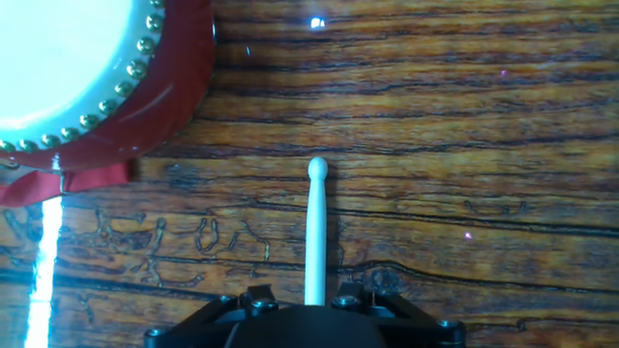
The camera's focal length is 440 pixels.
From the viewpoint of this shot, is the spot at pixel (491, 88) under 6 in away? no
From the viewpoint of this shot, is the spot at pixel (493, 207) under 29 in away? yes
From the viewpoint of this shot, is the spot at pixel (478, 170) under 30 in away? yes
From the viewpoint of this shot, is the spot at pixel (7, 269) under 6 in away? no
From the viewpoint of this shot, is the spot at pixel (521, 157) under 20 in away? yes
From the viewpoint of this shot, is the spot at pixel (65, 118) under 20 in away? yes
